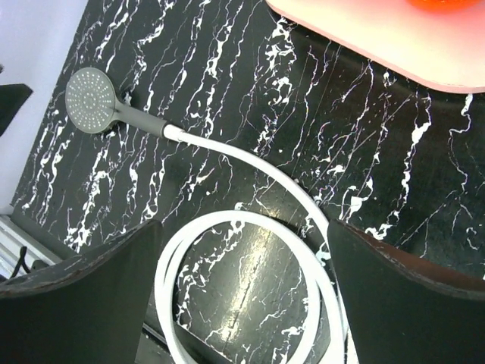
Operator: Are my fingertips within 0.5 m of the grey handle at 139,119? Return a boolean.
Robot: True
